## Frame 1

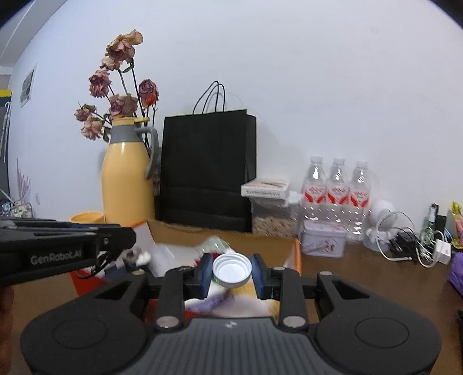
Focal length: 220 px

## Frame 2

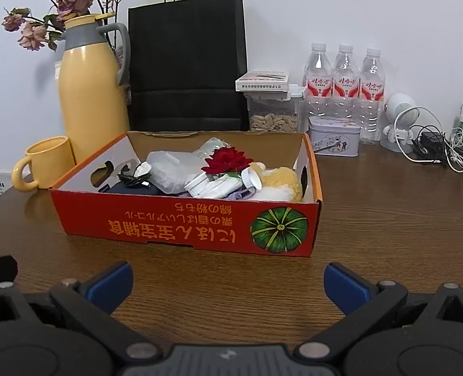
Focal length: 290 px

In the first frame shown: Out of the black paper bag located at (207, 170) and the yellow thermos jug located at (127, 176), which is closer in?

yellow thermos jug

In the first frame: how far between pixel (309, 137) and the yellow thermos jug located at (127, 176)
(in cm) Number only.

48

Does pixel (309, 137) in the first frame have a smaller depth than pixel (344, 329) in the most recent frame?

no

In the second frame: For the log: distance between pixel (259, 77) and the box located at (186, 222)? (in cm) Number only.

37

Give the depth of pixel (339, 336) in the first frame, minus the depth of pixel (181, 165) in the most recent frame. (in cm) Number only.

-35

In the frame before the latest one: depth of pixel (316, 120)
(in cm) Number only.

53

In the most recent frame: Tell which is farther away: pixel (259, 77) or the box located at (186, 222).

pixel (259, 77)

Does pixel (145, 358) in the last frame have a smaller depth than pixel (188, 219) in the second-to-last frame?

yes

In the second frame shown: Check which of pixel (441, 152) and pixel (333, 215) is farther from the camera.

pixel (441, 152)

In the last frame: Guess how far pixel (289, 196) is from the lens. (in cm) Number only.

35

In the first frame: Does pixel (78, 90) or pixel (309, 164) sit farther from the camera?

pixel (78, 90)

